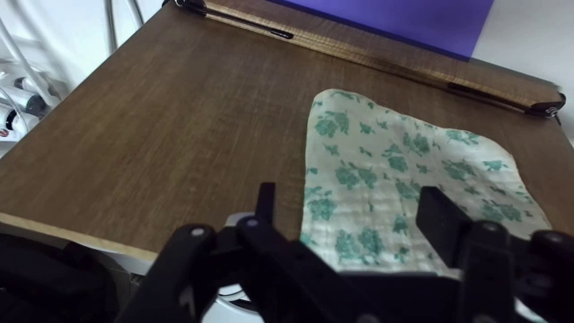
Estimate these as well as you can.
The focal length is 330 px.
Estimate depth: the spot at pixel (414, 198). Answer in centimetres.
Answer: 18.9 cm
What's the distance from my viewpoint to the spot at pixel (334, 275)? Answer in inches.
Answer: 3.4 in
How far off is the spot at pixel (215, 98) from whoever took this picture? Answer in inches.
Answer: 9.2 in
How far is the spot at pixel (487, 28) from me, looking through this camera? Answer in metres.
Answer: 0.328 m
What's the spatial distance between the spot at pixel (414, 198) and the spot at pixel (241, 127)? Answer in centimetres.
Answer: 11.8 cm
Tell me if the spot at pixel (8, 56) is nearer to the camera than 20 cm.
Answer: No
